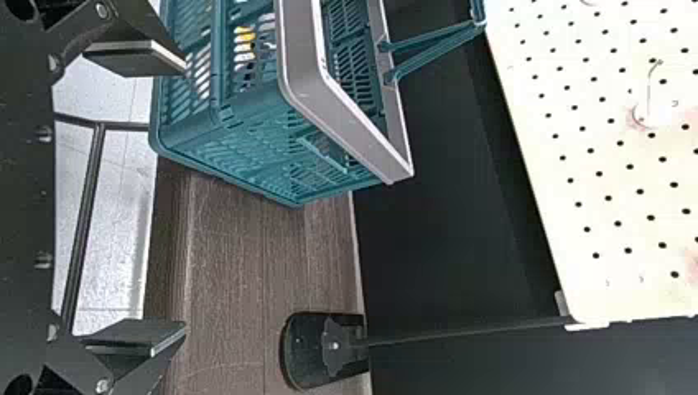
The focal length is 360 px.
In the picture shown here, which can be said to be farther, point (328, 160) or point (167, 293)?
point (328, 160)

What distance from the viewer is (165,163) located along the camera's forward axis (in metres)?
0.316

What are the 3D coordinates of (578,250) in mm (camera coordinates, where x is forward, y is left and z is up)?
(388, -245, -60)

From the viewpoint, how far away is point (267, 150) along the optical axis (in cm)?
30.6

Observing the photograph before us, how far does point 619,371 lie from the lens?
1.246ft

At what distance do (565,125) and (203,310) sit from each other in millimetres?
438

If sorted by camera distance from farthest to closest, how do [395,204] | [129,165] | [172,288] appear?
1. [129,165]
2. [395,204]
3. [172,288]

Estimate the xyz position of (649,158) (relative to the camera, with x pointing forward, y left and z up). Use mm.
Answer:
(382, -318, 40)

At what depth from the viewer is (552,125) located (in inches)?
17.09

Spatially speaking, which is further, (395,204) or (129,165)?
(129,165)

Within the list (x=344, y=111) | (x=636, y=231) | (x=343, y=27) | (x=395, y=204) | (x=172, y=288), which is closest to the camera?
(x=344, y=111)

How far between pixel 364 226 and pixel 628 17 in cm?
43.8

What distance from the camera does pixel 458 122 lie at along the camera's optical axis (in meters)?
0.546

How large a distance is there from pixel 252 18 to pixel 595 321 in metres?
0.428

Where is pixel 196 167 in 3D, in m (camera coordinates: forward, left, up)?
(0.291, 0.129, 0.024)

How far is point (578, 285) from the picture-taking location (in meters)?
0.379

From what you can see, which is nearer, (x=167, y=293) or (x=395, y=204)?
(x=167, y=293)

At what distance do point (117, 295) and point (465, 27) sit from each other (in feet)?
3.219

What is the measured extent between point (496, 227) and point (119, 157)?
1001 millimetres

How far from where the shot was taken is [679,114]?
0.381 metres

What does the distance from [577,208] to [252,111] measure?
0.363 meters

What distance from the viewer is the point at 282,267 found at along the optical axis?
391 mm

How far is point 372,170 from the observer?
1.077 ft
